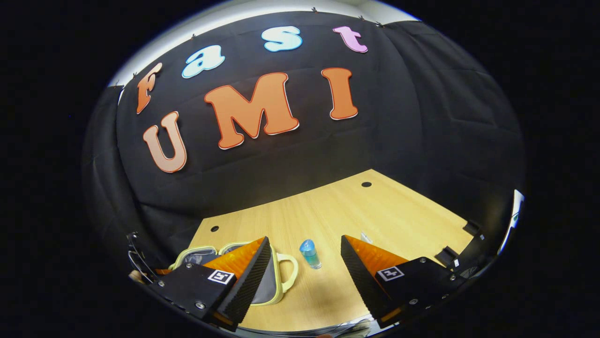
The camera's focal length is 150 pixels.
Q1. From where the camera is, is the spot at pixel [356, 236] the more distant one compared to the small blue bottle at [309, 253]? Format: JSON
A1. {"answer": true}

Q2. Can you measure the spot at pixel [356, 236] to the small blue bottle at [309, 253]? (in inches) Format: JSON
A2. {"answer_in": 8.1}

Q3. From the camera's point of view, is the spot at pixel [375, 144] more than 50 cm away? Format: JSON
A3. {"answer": true}

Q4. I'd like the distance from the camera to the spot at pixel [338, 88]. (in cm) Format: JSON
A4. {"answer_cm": 59.8}

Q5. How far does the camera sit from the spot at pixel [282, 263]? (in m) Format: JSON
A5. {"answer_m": 0.405}

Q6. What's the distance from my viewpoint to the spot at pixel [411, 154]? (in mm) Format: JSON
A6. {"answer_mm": 735}

